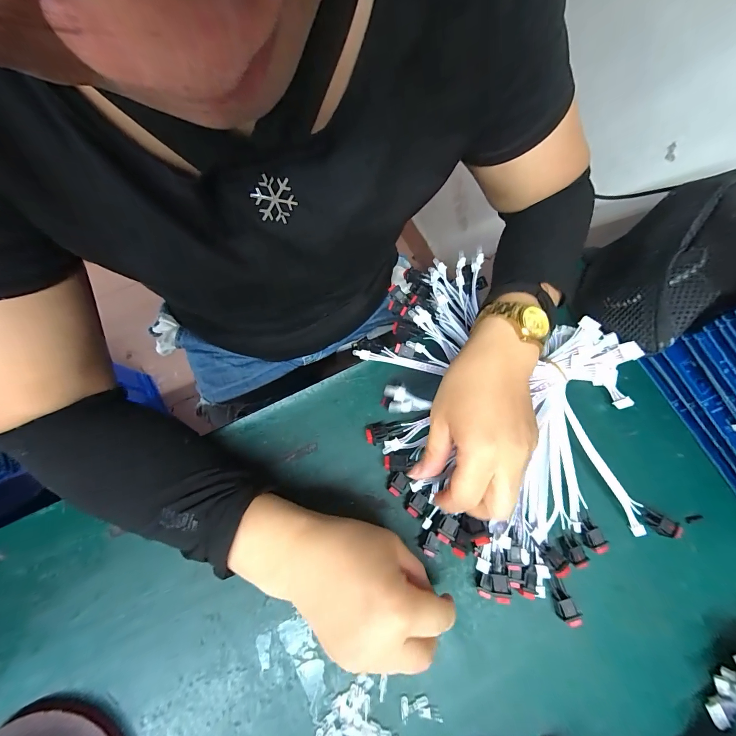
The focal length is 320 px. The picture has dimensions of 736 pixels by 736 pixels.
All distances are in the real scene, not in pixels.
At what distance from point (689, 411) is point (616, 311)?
0.123 m

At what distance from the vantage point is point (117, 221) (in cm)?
17.5

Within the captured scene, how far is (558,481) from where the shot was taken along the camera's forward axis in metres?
0.269

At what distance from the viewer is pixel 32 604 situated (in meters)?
0.248

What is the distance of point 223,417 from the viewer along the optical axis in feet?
1.373

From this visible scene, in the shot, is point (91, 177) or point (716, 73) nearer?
point (91, 177)

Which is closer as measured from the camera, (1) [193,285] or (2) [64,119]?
(2) [64,119]

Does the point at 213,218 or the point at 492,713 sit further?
the point at 492,713

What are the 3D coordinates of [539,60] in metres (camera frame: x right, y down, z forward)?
(0.116, -0.207, 0.213)

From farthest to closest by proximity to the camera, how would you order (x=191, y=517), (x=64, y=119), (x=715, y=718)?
(x=715, y=718)
(x=191, y=517)
(x=64, y=119)

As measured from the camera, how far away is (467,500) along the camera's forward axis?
0.683ft

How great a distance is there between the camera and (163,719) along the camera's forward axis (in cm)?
23.2

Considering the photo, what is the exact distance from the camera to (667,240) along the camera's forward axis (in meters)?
0.279

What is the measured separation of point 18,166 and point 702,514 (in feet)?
1.735

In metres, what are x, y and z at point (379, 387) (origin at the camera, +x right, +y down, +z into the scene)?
(0.011, 0.019, 0.303)

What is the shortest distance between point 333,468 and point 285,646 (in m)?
0.135

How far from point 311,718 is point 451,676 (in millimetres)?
109

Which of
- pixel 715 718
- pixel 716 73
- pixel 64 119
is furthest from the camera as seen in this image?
pixel 716 73

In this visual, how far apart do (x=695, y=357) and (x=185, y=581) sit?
477 mm

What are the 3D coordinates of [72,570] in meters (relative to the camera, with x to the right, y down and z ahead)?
(-0.241, 0.164, 0.257)

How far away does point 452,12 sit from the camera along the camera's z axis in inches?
6.87

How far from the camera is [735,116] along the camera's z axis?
0.385 m

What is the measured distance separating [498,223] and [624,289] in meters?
0.722
